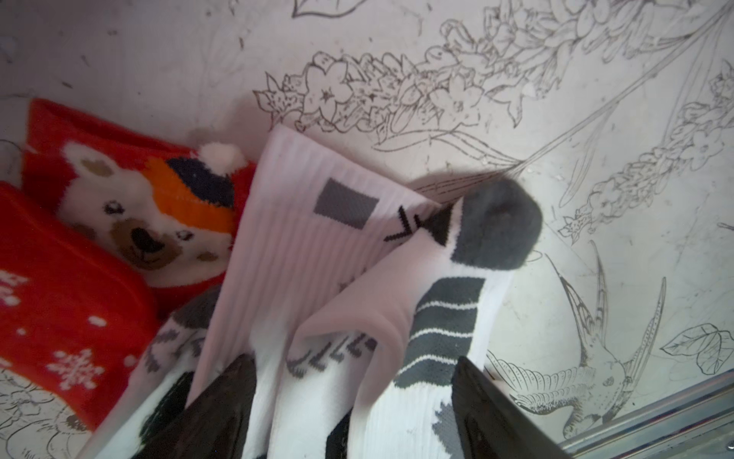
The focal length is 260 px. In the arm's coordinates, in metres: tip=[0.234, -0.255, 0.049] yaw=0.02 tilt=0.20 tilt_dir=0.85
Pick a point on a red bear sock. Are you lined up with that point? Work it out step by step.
Red bear sock: pixel (71, 287)
Going straight down, the gripper lands at: (353, 361)
Gap right in the picture ≈ -0.093 m
Gap up in the picture ≈ 0.033 m
Picture right, in the arm's axes = (cos(yaw), sin(yaw)) = (cos(0.02), sin(0.02)) = (1.000, 0.020)
Picture up, in the arm's axes = (-sin(yaw), cos(yaw)) = (-0.020, 1.000)
Move = gap right × picture right + gap up × picture up = -0.093 × (1.000, 0.020) + 0.033 × (-0.020, 1.000) = (-0.094, 0.031) m
Goal = tip + move = (0.234, -0.255) + (-0.094, 0.031) = (0.140, -0.224) m
Length of the move = √((-0.094)² + 0.031²) = 0.099 m
Lined up (within 0.02 m)? 0.099 ≥ 0.02, so no
